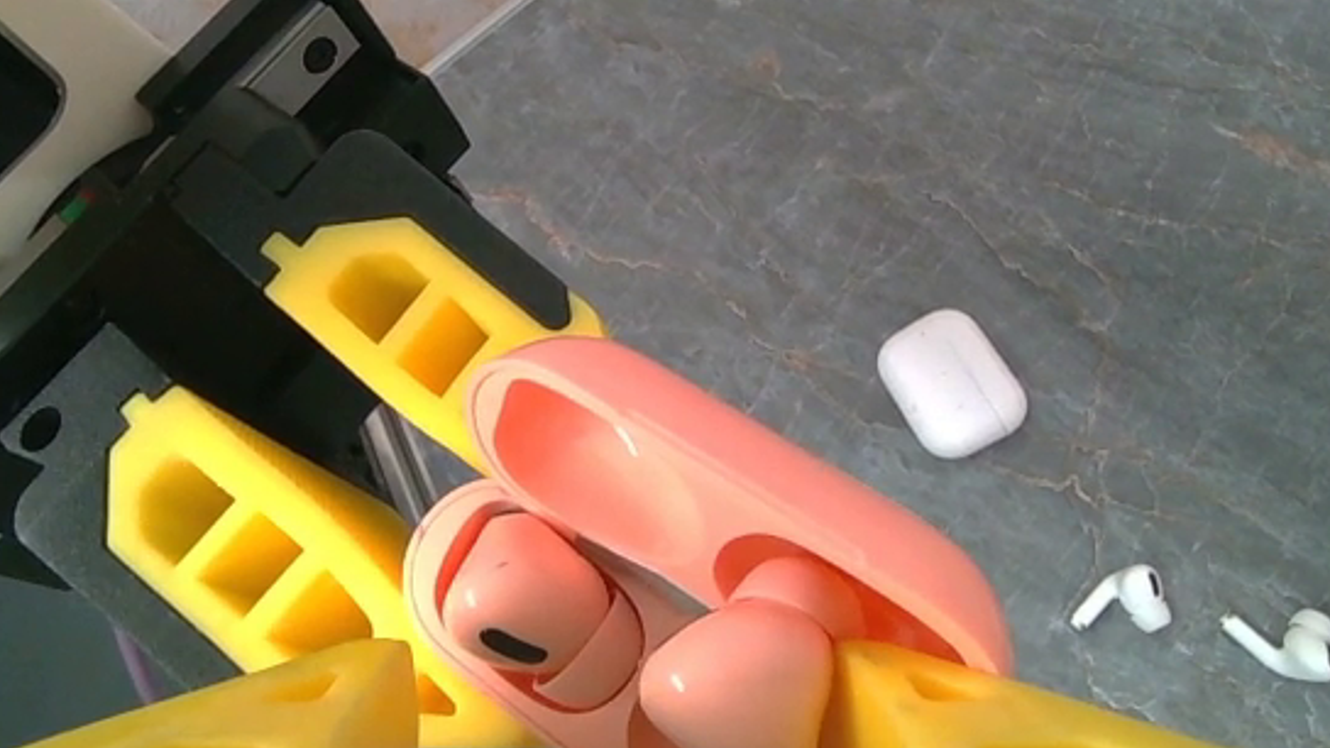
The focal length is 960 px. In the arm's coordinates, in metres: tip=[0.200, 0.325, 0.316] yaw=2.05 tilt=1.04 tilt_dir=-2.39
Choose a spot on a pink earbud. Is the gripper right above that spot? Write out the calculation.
Pink earbud: pixel (737, 690)
Spot straight below the gripper: (622, 681)
Gap right in the picture ~ 0.014 m
Gap up in the picture ~ -0.003 m
Picture right, in the arm's axes = (cos(yaw), sin(yaw)) = (cos(2.05), sin(2.05)) = (-0.461, 0.887)
Picture up, in the arm's axes = (-sin(yaw), cos(yaw)) = (-0.887, -0.461)
Move = gap right * picture right + gap up * picture up = 0.014 * (-0.461, 0.887) + (-0.003) * (-0.887, -0.461) = (-0.004, 0.014) m
New position = tip + move = (0.200, 0.325) + (-0.004, 0.014) = (0.196, 0.339) m
Length of the move = sqrt((-0.004)**2 + 0.014**2) = 0.015 m
Lined up (within 0.02 m)? 0.015 < 0.02, so yes
